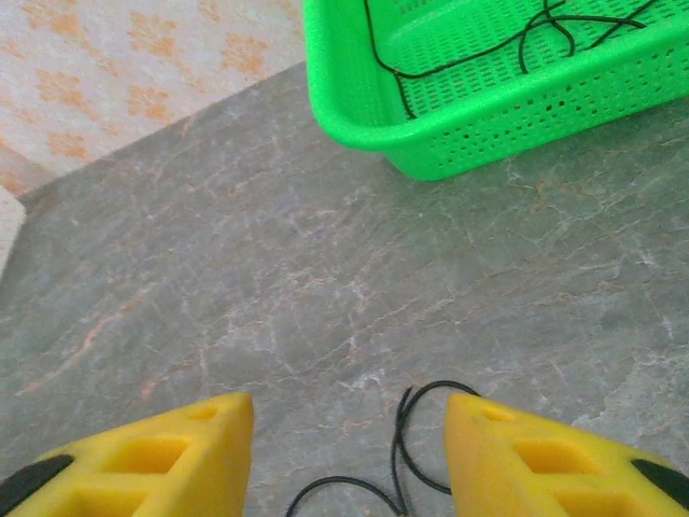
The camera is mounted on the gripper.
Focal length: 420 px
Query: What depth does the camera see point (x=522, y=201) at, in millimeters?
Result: 297 millimeters
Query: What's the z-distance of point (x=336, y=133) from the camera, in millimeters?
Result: 264 millimeters
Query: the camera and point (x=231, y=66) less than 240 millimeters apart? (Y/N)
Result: N
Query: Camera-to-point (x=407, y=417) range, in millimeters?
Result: 266 millimeters
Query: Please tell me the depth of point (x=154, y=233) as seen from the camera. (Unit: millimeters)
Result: 456 millimeters
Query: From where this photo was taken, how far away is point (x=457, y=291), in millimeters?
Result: 288 millimeters
